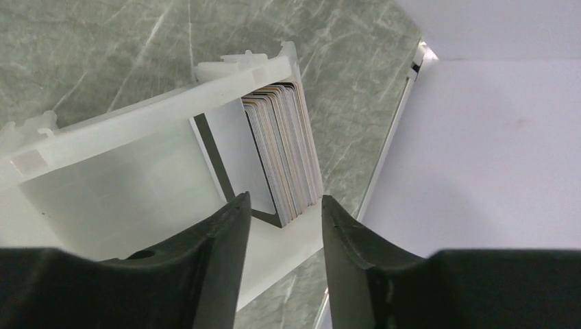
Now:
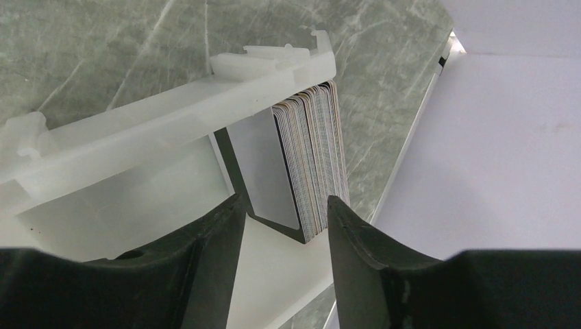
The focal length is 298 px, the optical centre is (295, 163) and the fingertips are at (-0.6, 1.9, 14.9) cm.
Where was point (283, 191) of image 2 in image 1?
[259, 180]
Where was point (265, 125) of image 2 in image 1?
[239, 122]
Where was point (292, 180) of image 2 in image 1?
[266, 170]
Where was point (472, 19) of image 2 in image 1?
[437, 28]
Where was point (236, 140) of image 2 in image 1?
[217, 136]
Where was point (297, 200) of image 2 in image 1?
[272, 188]
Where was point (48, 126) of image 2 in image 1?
[58, 125]
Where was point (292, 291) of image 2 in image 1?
[268, 267]
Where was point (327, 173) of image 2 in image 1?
[299, 165]
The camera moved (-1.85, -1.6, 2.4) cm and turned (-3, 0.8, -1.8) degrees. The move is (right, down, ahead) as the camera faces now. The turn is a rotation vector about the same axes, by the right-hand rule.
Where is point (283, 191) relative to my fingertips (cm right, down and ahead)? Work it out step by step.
Match in image 1: (259, 180)
Lens distortion: small
With the camera's turn undone = (259, 180) rotated by (3, -0.8, 1.8) degrees = (255, 163)
Shift in x = 255 − 283 = -28 px
Pixels from centre = 255 − 295 = -40 px
Depth = (focal length × move right − pixels from centre × move ahead) ÷ shift = (298 × (-1.85) − (-40) × 2.4) ÷ (-28) = (-551.3 − (-96)) ÷ (-28) = -455.3 ÷ (-28) = 16.3 cm
Right of the camera = (x − centre x) × depth ÷ focal length = (283 − 295) × 16.3 ÷ 298 = -0.7 cm
Down from the camera = (y − centre y) × depth ÷ focal length = (191 − 163) × 16.3 ÷ 298 = 1.5 cm
From the fingertips = (right, down, depth) − fingertips = (-0.7, 1.5, 16.3) − (-0.6, 1.9, 14.9) = (-0.1, -0.4, 1.4) cm
Between the fingers? maybe
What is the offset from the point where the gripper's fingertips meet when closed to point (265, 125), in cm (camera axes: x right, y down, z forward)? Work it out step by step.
Match in image 1: (239, 122)
Lens distortion: small
With the camera's turn undone = (239, 122) rotated by (3, -0.8, 1.8) degrees = (236, 104)
Shift in x = 236 − 265 = -29 px
Pixels from centre = 236 − 295 = -59 px
Depth = (focal length × move right − pixels from centre × move ahead) ÷ shift = (298 × (-1.85) − (-59) × 2.4) ÷ (-29) = (-551.3 − (-141.6)) ÷ (-29) = -409.7 ÷ (-29) = 14.1 cm
Right of the camera = (x − centre x) × depth ÷ focal length = (265 − 295) × 14.1 ÷ 298 = -1.4 cm
Down from the camera = (y − centre y) × depth ÷ focal length = (125 − 163) × 14.1 ÷ 298 = -1.8 cm
From the fingertips = (right, down, depth) − fingertips = (-1.4, -1.8, 14.1) − (-0.6, 1.9, 14.9) = (-0.8, -3.7, -0.8) cm
Between the fingers? no
